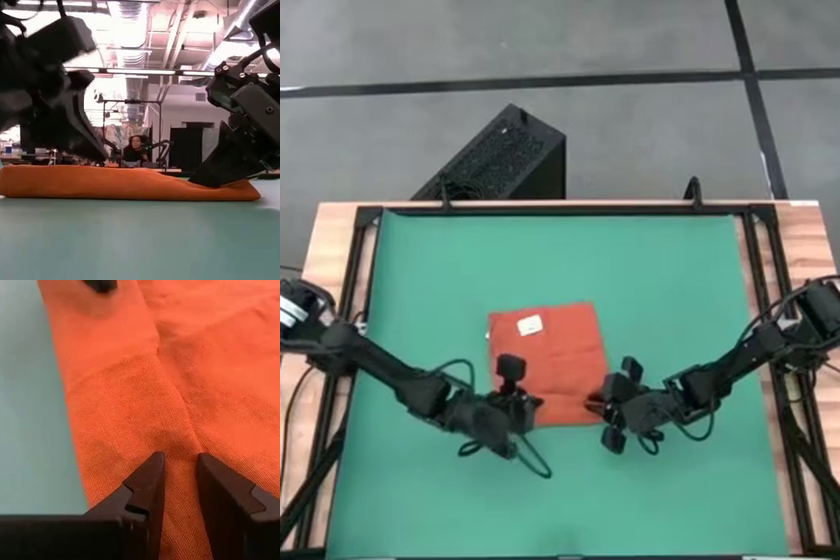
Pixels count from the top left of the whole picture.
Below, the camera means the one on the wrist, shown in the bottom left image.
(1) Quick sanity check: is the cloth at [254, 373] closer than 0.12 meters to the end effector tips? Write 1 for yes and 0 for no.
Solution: 1
